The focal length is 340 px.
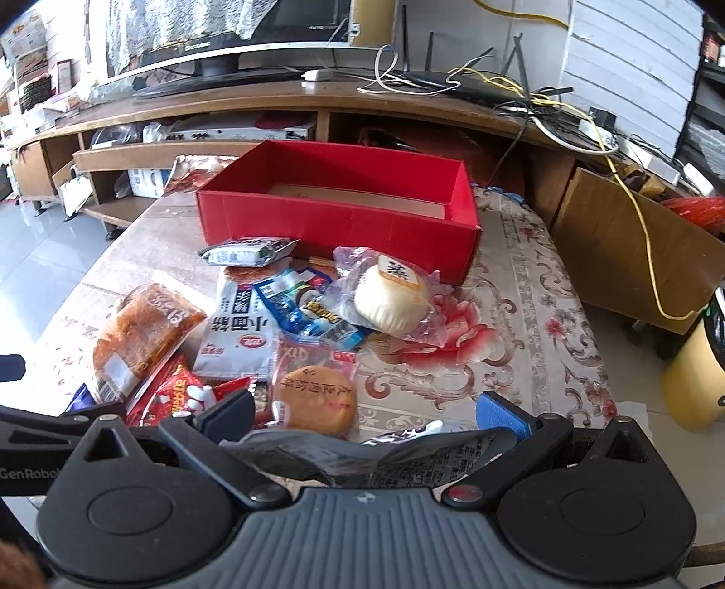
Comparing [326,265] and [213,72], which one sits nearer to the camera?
[326,265]

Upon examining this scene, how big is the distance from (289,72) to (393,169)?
41.0cm

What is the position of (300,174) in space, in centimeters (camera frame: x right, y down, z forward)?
(-9.5, -20.2, 45.1)

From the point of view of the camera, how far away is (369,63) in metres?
0.70

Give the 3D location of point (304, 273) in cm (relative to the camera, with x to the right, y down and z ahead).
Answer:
(-5.5, -3.7, 29.9)

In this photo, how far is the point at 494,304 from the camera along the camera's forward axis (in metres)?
0.32

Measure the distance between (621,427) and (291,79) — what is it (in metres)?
0.77

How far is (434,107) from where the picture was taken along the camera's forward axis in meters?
0.41

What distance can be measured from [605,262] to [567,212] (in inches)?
4.70

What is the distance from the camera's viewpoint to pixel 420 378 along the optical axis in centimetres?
25.4

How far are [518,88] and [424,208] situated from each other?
40.3cm

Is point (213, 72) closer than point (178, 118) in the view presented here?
No

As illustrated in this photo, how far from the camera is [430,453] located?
0.10 meters

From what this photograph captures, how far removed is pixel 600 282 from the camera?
1.620 ft

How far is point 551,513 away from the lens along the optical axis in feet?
0.15

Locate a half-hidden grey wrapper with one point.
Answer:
(363, 453)

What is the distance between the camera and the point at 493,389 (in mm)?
250

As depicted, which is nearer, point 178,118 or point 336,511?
point 336,511
